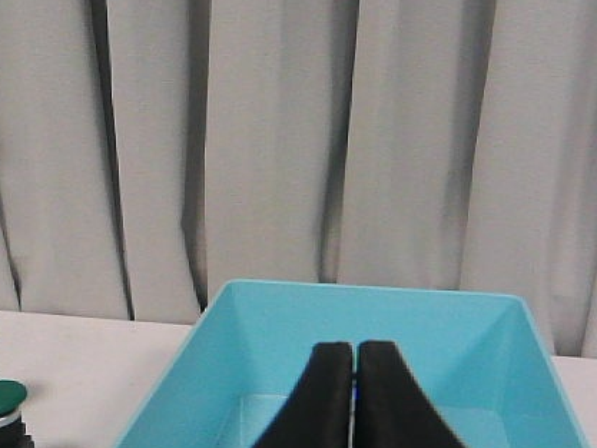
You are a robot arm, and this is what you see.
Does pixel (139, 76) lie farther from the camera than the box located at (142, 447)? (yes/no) Yes
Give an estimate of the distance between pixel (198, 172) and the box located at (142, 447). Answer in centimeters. 32.9 cm
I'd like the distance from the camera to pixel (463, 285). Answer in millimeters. 653 mm
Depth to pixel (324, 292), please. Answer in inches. 21.8 in
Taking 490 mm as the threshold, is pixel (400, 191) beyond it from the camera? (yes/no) Yes
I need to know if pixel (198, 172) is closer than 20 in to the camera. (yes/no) No
